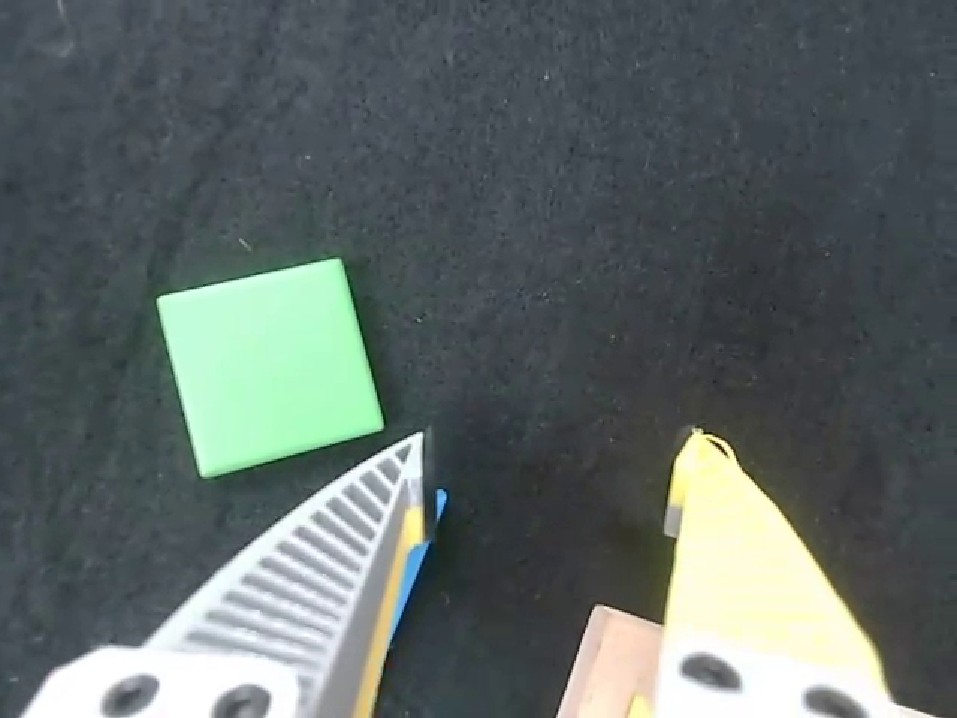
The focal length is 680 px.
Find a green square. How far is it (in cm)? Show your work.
Position in the image: (266, 350)
Edge pixels: (179, 388), (363, 341)
Size in the image = sqrt((363 - 179)^2 + (388 - 341)^2) = 190 px
Real size ≈ 3.4 cm
Depth = focal length * real size / size in the image = 680 * 3.4 / 190 = 12.2 cm
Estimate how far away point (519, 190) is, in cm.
14.8
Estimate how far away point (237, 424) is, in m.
0.124
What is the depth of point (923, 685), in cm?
15.5
